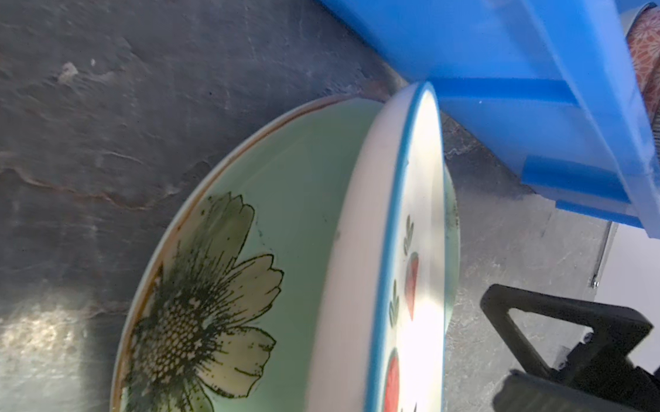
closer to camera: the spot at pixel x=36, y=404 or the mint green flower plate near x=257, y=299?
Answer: the spot at pixel x=36, y=404
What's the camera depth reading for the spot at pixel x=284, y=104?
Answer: around 0.162m
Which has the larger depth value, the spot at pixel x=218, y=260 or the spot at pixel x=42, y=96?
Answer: the spot at pixel x=218, y=260
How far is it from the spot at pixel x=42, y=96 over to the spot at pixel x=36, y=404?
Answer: around 0.088m
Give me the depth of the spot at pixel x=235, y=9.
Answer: around 0.139m
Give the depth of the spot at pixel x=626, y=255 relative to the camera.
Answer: around 0.675m
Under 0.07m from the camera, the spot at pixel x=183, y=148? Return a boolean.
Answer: false
